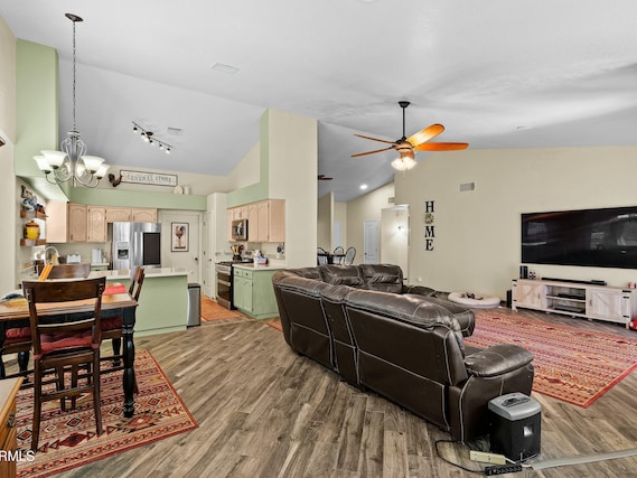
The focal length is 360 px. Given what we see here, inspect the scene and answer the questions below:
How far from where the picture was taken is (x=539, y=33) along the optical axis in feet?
9.63

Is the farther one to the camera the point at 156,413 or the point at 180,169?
the point at 180,169

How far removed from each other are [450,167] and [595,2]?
5.84 m

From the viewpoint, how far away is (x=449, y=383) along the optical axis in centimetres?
233

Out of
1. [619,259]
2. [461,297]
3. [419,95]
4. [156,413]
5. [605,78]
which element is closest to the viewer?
[156,413]

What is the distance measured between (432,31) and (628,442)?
3430 millimetres

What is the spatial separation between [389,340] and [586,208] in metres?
5.66

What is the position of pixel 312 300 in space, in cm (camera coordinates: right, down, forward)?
(-6, 60, 344)

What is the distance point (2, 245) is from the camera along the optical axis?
368 centimetres

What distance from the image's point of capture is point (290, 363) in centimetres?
392

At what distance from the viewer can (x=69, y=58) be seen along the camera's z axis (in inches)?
176

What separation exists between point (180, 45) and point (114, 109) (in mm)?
2813

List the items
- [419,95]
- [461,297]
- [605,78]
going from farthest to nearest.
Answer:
[461,297] → [419,95] → [605,78]

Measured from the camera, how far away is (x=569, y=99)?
4187 millimetres

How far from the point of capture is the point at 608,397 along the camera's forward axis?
3.16 m

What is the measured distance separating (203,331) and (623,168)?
712 centimetres

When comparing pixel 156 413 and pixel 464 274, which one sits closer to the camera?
pixel 156 413

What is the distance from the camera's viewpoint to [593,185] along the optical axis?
20.3 ft

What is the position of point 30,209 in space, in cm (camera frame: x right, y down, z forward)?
(-356, -36, 433)

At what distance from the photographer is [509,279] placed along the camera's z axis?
24.0 ft

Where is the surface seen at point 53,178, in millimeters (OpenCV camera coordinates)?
(-2999, -681, 3962)

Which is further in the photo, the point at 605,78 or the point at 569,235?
the point at 569,235

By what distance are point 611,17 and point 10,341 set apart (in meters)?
4.97
